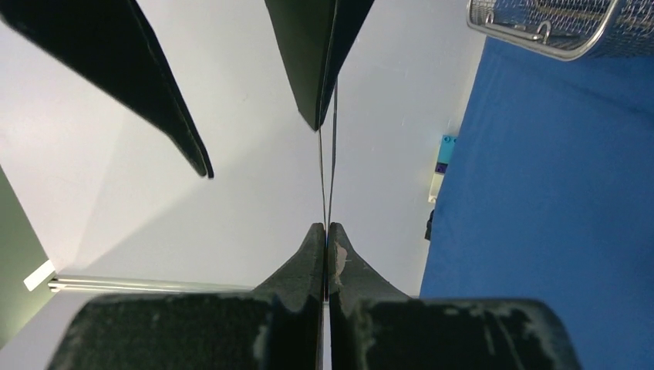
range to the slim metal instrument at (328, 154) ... 65 centimetres.
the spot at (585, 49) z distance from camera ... 20 centimetres.
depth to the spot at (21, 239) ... 158 centimetres.
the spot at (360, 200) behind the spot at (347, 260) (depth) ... 61 centimetres.
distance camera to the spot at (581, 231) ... 28 centimetres.
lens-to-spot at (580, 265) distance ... 28 centimetres.
